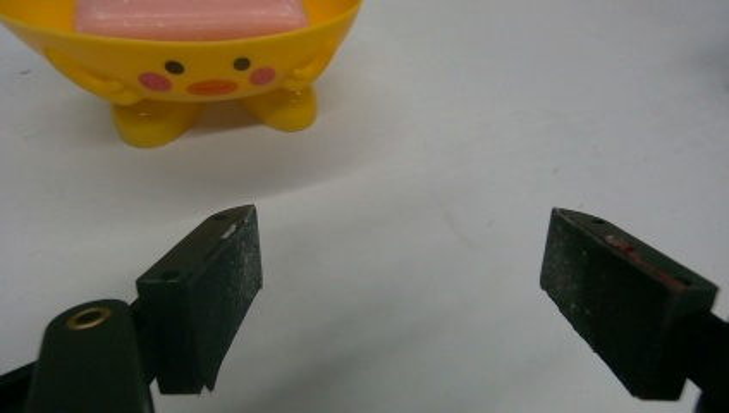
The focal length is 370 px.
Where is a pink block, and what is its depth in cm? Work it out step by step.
Pixel: (188, 18)
Endpoints: (74, 20), (306, 20)
Apparent size = 306 - 74 = 232 px
Physical size ~ 7.4 cm
Distance = focal length * physical size / apparent size = 370 * 7.4 / 232 = 11.8 cm
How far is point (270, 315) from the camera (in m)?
0.131
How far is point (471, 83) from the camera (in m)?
0.219
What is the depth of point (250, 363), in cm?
12.2
